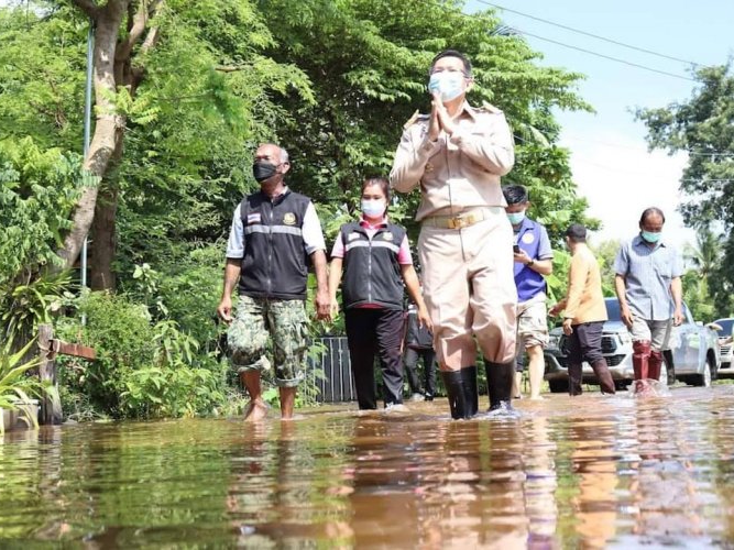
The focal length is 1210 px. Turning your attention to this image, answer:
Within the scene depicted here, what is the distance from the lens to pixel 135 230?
17.0 meters

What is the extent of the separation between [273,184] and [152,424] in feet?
7.60

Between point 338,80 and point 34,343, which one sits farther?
point 338,80

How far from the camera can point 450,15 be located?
80.6 ft

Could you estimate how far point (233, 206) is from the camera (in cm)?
2131

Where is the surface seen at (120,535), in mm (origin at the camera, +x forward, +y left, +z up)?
(2340, 479, -505)

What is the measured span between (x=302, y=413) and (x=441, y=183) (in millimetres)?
4784

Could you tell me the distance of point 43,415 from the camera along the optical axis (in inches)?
398

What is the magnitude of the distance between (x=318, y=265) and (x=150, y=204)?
31.6 ft

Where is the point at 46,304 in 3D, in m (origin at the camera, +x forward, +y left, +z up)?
(10.07, 2.68, -0.24)

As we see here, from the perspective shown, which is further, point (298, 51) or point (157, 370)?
point (298, 51)

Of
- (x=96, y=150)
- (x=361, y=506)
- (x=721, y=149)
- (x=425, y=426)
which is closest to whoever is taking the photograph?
(x=361, y=506)

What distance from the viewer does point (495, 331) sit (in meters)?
6.33

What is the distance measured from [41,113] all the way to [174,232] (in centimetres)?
402

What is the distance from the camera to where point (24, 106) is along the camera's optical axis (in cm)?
1419

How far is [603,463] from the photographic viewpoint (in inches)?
134

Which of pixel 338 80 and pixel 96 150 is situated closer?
pixel 96 150

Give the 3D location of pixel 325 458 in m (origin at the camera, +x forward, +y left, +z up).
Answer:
(4.12, 0.14, -0.63)

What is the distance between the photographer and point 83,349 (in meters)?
10.5

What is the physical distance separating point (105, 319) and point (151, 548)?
9719 mm

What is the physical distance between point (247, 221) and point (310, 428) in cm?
220

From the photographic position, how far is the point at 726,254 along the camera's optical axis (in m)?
57.4

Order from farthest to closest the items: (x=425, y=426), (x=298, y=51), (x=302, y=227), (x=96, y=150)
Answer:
(x=298, y=51)
(x=96, y=150)
(x=302, y=227)
(x=425, y=426)
